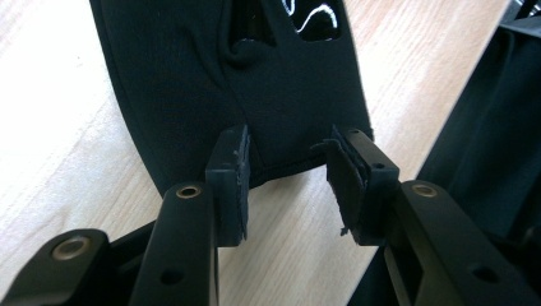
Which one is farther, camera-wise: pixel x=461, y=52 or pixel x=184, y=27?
pixel x=461, y=52
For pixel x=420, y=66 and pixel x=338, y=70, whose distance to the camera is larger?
pixel x=420, y=66
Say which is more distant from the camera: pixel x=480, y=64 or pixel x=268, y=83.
pixel x=480, y=64
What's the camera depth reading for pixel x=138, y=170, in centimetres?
11.3
